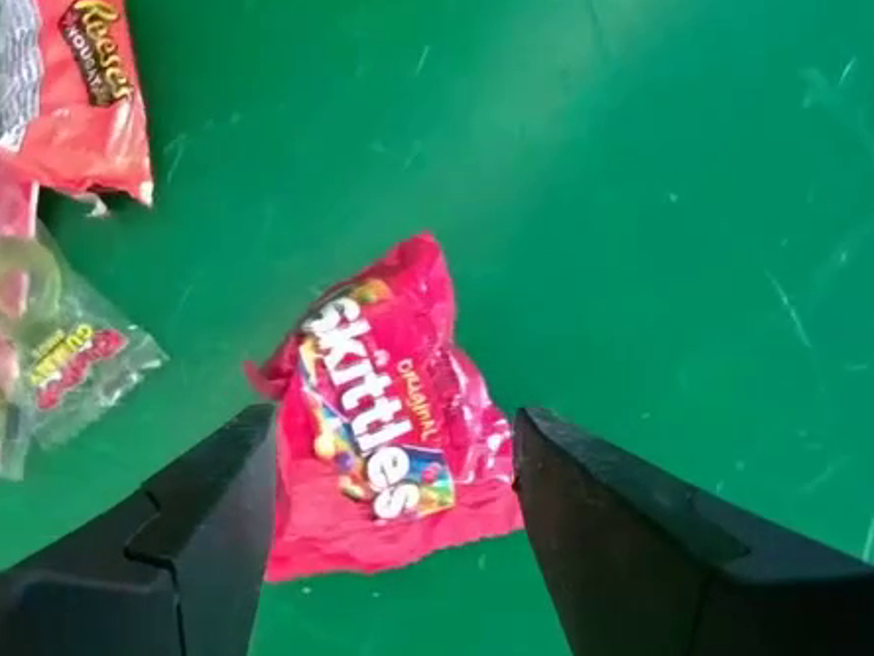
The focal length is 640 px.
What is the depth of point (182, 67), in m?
0.183
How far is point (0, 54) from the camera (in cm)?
16.7
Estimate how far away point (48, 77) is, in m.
0.164
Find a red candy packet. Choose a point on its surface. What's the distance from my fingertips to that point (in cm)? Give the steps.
Where the fingertips would meet: at (413, 443), depth ~ 10.9 cm
Red candy packet: at (75, 140), depth ~ 16.0 cm
Ahead = object depth - fingertip depth = 16.0 - 10.9 = 5.1 cm
Right of the fingertips ~ -8.0 cm
Down from the fingertips ~ -6.7 cm
Distance = sqrt(ahead**2 + right**2 + down**2) = sqrt(5.1**2 + (-8.0)**2 + (-6.7)**2) = 11.6 cm
